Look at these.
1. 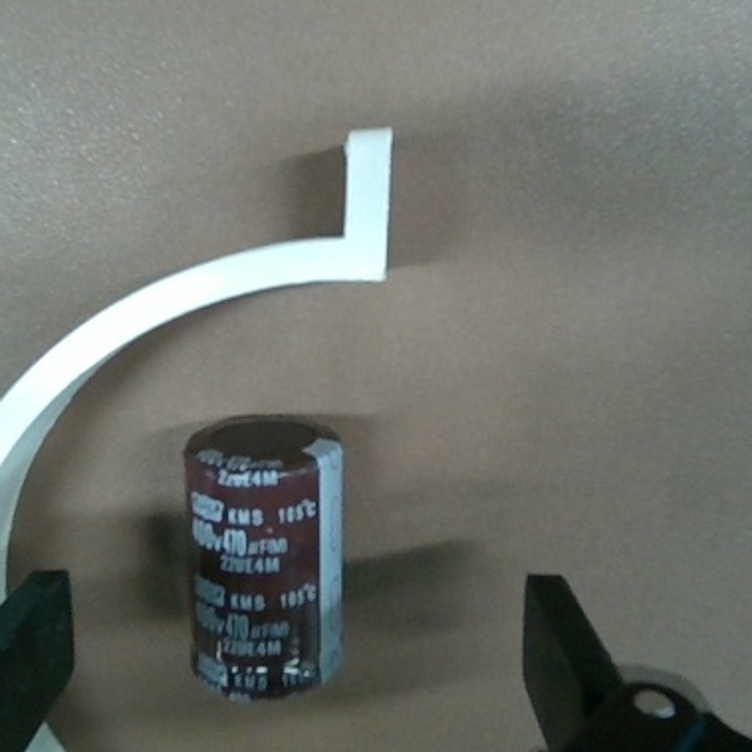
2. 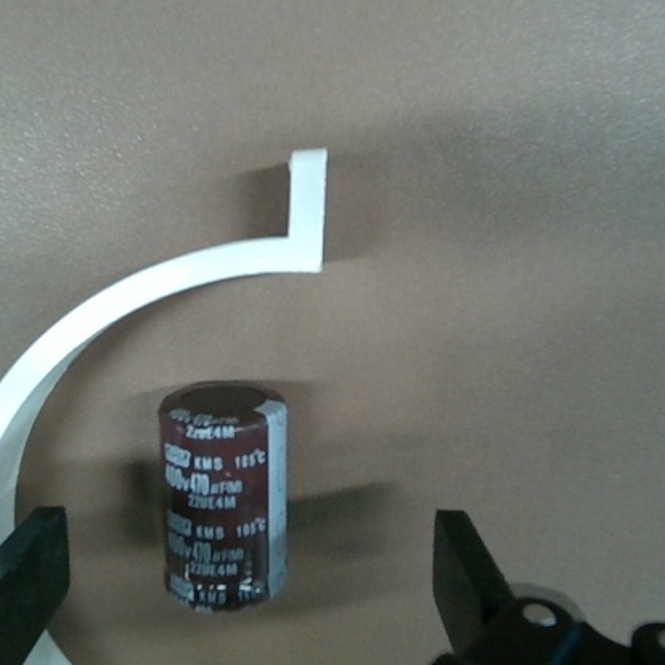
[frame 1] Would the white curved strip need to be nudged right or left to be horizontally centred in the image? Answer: Right
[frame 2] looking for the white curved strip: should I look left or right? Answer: Left
